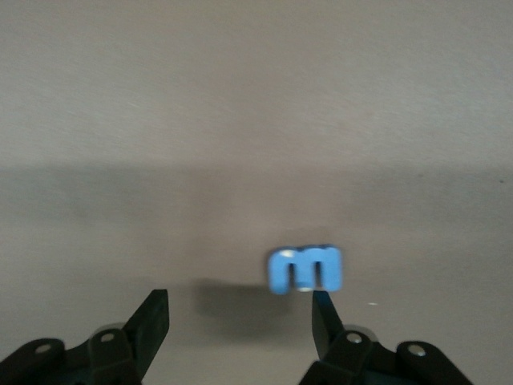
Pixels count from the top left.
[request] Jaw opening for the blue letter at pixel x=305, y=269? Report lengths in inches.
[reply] about 0.9 in
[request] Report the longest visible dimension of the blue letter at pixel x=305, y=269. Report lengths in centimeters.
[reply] about 3.8 cm
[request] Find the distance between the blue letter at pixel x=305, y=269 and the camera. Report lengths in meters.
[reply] about 0.160 m
